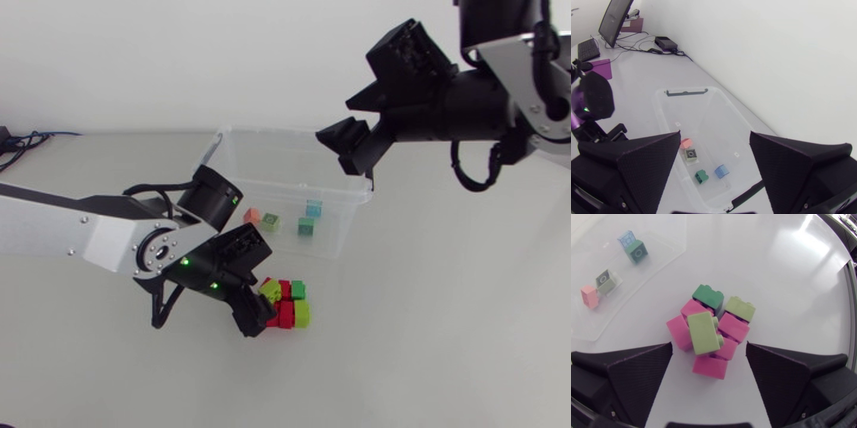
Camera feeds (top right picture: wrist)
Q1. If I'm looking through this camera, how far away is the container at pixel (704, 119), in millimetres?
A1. It's roughly 426 millimetres from the lens.

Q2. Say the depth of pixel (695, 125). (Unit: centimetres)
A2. Around 44.9 centimetres.

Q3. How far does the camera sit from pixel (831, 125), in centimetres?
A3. It's roughly 41.1 centimetres from the lens.

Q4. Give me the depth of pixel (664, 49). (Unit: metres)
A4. Its depth is about 0.910 metres.

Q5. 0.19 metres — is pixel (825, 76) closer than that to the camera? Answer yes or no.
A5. no

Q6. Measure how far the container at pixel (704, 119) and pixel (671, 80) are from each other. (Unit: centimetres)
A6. I get 34.6 centimetres.

